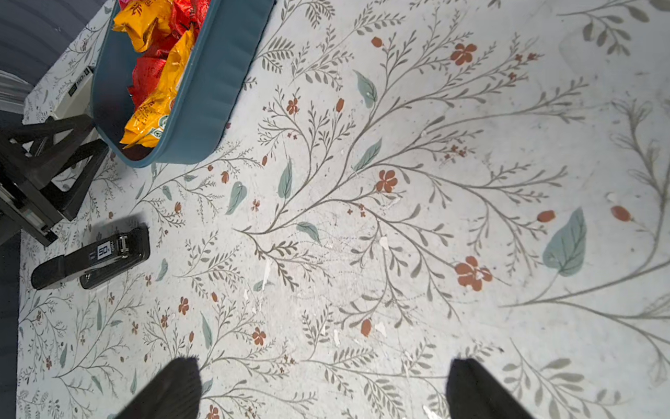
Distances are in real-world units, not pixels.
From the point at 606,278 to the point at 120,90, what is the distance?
437mm

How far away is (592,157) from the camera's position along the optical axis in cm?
18.5

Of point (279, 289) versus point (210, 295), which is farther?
point (210, 295)

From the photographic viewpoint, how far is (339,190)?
0.27 meters

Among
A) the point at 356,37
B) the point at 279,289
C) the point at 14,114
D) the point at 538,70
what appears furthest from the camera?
the point at 14,114

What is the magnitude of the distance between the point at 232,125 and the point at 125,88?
0.458 feet

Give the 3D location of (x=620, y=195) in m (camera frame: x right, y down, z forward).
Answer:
(0.142, -0.007, 0.178)

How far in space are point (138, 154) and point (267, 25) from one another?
168 mm

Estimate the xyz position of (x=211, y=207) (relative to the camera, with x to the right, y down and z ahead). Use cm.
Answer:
(-12.2, -0.3, 34.5)

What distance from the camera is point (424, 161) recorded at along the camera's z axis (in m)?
0.23

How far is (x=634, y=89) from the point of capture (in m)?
0.18

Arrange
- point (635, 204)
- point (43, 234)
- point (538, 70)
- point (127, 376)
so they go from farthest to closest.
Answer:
1. point (127, 376)
2. point (43, 234)
3. point (538, 70)
4. point (635, 204)

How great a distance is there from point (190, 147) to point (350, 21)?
0.570 feet

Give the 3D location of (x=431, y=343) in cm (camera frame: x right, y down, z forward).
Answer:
(6.0, 7.6, 22.7)

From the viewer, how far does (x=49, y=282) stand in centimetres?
40.0

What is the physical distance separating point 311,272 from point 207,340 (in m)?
0.14

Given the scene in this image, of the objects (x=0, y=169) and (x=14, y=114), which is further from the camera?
(x=14, y=114)

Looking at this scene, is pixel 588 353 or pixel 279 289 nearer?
pixel 588 353

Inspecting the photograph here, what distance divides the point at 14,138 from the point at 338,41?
29.7 cm

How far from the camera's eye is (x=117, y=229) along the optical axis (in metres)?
0.44

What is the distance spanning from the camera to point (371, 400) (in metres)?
0.25

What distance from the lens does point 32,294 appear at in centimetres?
57.5

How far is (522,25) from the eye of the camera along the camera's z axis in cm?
20.3
